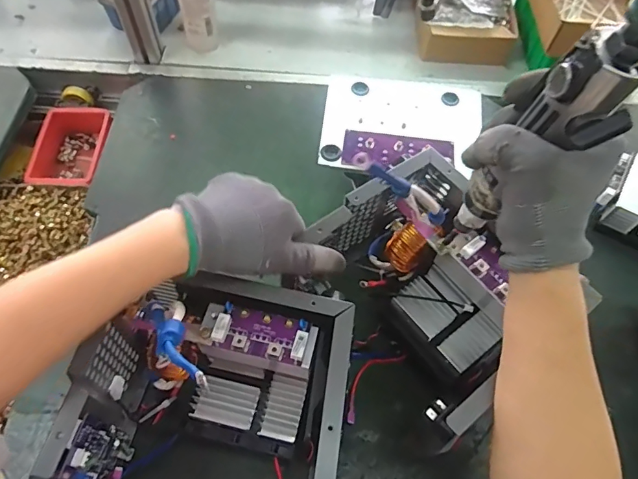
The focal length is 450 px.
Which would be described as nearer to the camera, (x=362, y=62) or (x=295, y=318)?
(x=295, y=318)

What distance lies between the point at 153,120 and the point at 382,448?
542 millimetres

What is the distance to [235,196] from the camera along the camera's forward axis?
36.0 cm

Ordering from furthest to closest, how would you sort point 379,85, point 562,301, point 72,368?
point 379,85 > point 72,368 > point 562,301

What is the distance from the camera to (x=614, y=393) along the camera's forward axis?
0.489 meters

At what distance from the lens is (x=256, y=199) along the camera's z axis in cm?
36.2

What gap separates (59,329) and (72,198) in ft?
1.312

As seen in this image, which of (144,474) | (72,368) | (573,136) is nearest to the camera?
(573,136)

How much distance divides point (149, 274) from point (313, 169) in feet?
1.106

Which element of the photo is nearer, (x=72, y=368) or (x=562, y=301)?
(x=562, y=301)

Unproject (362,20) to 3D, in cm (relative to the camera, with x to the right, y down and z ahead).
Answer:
(7.7, -38.9, 82.1)

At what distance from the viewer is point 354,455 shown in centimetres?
44.3

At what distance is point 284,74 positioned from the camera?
731 millimetres

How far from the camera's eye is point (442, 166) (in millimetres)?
445

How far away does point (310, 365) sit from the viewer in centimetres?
38.0

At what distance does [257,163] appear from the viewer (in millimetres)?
633

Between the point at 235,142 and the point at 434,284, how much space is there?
0.352 metres

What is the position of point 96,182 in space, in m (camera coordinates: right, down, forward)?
(-0.303, -0.077, 0.609)

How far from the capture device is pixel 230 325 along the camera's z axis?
14.81 inches

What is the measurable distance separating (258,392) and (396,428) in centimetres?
15.2

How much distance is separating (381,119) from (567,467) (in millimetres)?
431

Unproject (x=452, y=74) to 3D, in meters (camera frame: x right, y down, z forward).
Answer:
(0.210, -0.260, 0.727)

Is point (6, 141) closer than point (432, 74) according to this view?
Yes
